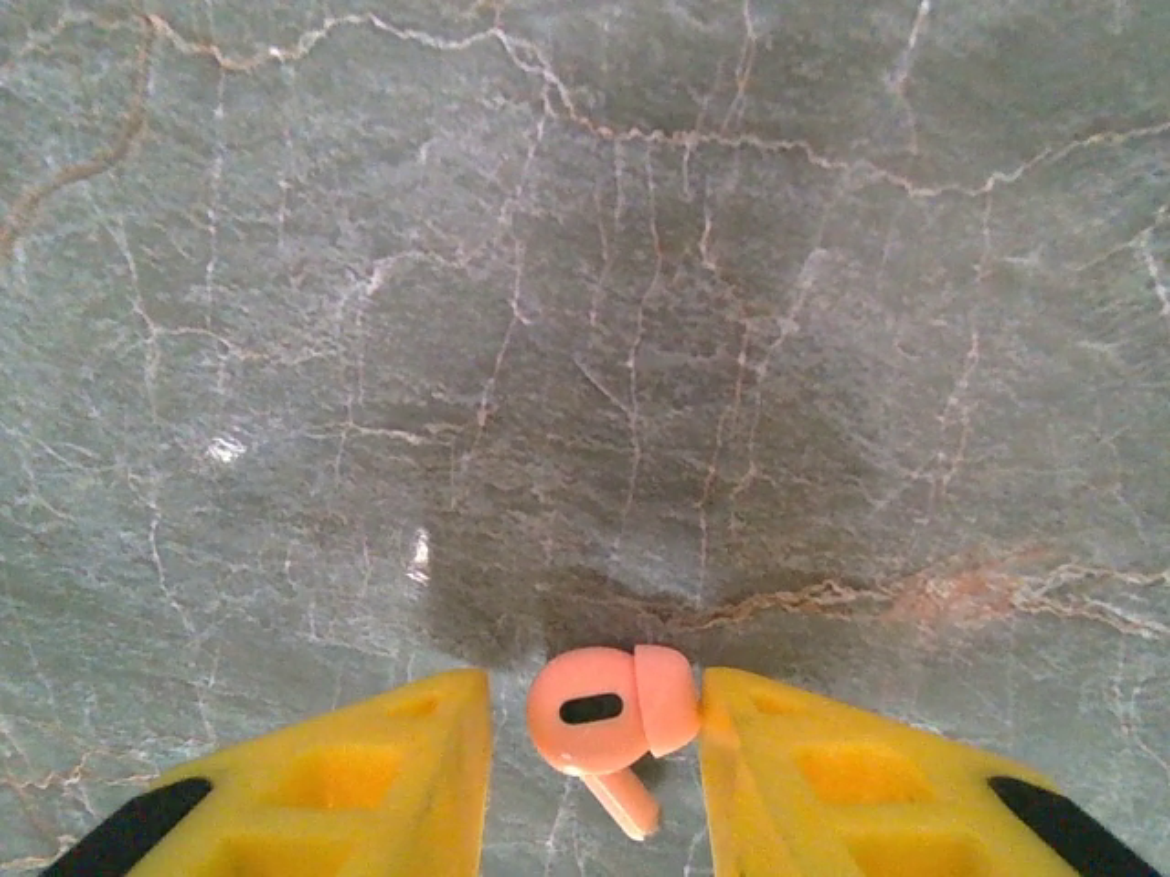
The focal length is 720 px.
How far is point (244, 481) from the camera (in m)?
0.10
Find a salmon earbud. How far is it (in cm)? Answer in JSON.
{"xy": [607, 707], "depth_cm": 8.9}
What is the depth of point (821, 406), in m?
0.08
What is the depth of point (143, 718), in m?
0.11
